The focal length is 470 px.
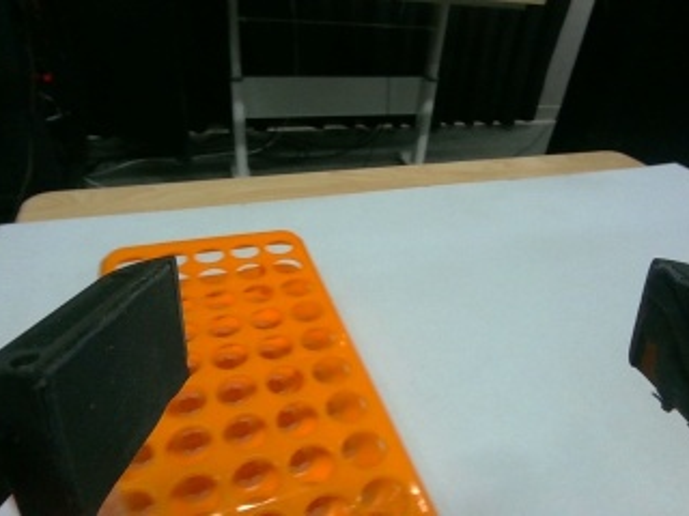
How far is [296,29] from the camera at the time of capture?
6.050 ft

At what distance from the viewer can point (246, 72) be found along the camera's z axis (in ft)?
6.119

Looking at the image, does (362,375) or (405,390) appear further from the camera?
(405,390)

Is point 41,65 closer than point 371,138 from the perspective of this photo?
Yes

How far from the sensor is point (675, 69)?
1.134 meters

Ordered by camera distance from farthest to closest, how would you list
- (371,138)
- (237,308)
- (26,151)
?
(371,138)
(26,151)
(237,308)

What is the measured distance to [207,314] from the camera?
256mm

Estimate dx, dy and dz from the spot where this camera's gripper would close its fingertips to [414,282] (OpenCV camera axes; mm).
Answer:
(41, 12, 258)

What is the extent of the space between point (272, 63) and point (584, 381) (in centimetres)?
185.7

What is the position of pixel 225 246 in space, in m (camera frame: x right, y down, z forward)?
(-0.078, -0.008, 0.312)

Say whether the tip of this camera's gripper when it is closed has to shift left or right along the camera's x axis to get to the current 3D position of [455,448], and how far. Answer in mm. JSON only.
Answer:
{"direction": "right", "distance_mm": 46}

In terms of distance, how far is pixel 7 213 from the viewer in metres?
1.303

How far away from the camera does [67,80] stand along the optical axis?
178.7 cm

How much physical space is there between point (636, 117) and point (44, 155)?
1648 millimetres

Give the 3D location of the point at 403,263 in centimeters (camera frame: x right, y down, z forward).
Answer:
(5.0, 0.5, 39.2)

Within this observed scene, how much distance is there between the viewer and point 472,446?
25.3cm

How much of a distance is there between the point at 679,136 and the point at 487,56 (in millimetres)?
1406

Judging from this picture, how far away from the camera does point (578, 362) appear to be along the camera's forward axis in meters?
0.310

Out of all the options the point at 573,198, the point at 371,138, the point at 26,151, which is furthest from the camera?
the point at 371,138

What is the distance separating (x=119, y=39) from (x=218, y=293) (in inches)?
64.91

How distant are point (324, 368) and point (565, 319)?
0.211 meters

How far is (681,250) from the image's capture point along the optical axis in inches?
17.44

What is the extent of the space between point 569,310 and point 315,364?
22.6 centimetres

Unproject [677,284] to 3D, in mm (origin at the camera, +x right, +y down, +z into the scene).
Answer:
(55, 4, 74)

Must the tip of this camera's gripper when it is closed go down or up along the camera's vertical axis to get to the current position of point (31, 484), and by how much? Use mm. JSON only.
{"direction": "down", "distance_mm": 22}

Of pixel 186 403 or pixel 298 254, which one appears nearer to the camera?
pixel 186 403

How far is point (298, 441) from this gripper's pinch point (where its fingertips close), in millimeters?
114
